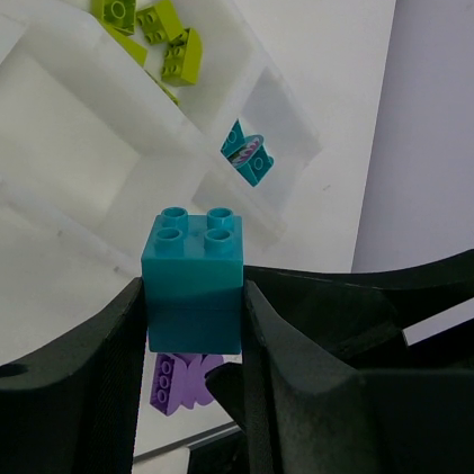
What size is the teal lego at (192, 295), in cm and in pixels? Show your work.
Physical size ~ 4.6 cm
Edges: (192, 216), (192, 352)
Size in pixels = 352 - 216 = 136 px
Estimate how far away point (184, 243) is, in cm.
13.9
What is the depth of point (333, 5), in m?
0.596
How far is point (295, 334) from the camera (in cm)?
9.7
